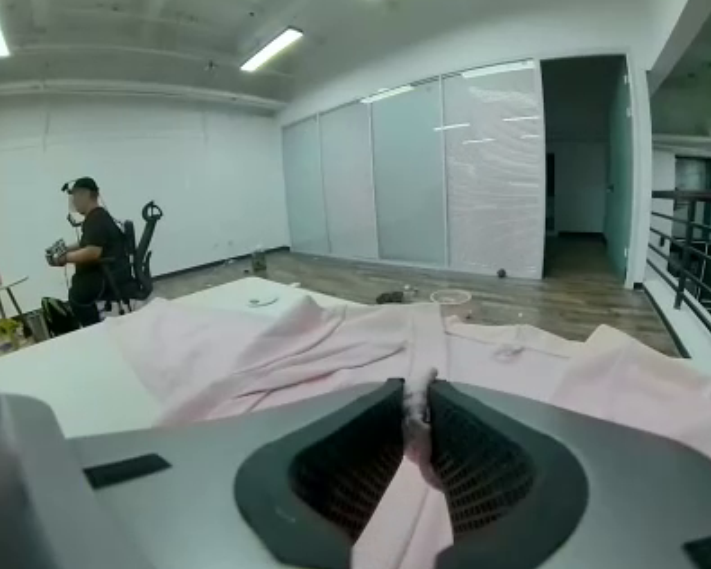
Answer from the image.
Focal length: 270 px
- How far off is the spot at [623, 290] from the spot at [571, 276]?
[a] 0.60 meters
[b] 1.23 meters
- a
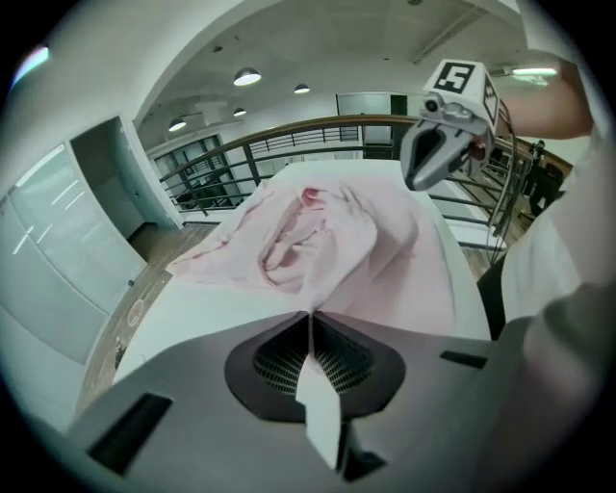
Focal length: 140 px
- How far off is the spot at [184, 224] from the spot at [416, 126]?
[a] 3.45 meters
[b] 1.82 meters
- a
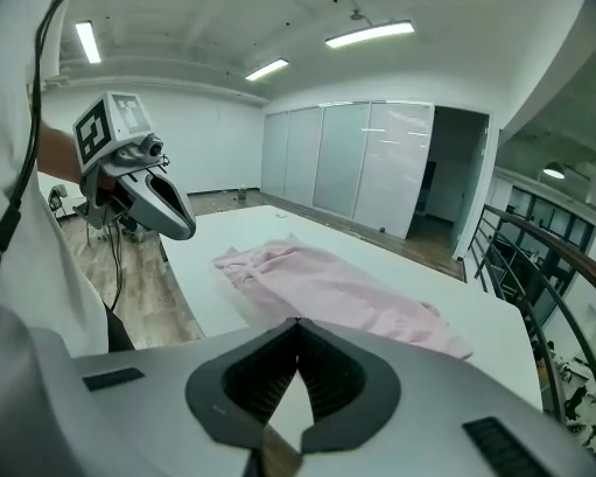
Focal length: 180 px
- How far off is the spot at [181, 194] from the spot at [156, 195]?
[a] 0.01 meters
[b] 0.04 meters
[c] 0.02 meters
- b
